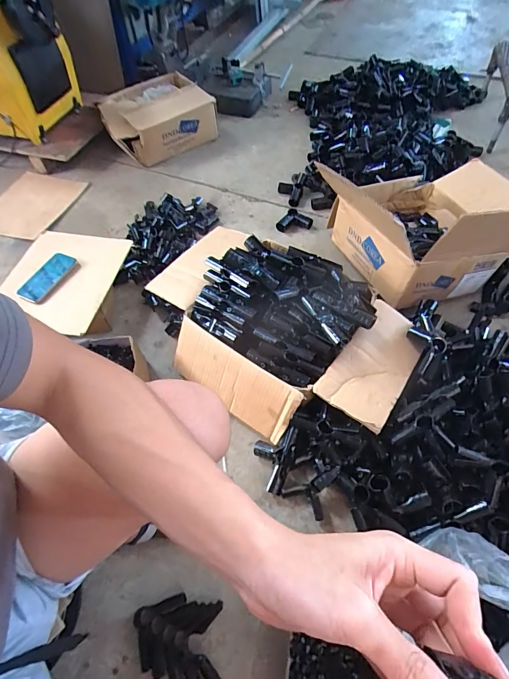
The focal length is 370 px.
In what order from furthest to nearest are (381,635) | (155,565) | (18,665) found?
(155,565) > (18,665) > (381,635)

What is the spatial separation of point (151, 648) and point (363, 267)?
34.50 inches

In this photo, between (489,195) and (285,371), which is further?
(489,195)

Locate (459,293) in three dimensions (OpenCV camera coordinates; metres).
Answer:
(0.536, -0.119, 0.966)

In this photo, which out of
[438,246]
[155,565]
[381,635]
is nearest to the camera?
[381,635]

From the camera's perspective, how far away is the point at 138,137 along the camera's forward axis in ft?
4.100

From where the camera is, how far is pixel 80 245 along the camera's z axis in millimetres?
979

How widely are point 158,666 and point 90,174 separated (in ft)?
4.702

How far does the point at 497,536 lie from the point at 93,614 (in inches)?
26.15

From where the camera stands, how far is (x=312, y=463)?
2.353 ft

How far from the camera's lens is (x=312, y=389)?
0.684 m

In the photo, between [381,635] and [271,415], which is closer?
[381,635]

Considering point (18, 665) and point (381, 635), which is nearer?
point (381, 635)

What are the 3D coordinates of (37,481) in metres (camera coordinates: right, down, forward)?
(-0.222, 0.146, 0.379)

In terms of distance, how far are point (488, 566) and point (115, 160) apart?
160.4 cm

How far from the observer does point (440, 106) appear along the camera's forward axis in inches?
59.98

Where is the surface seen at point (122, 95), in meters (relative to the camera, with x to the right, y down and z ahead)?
(-0.511, -0.942, 1.431)

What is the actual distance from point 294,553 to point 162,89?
1607 millimetres

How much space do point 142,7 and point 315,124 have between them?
87.0cm

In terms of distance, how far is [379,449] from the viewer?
0.679 m

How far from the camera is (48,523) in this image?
1.284 feet

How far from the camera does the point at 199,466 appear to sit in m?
0.267

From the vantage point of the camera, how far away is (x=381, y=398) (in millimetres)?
678
